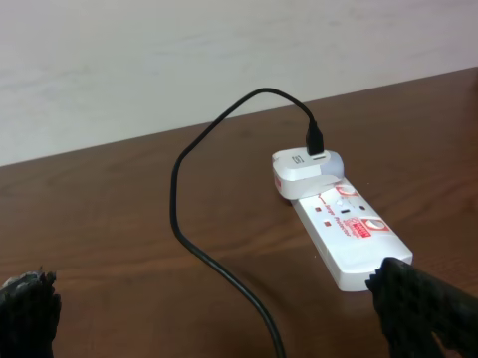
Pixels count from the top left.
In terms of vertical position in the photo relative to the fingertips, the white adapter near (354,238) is further up.
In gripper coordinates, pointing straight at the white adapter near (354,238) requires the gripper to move down.
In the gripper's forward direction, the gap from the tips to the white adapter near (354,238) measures 6.3 in.
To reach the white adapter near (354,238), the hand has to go right.
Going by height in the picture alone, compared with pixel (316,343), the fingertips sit higher.
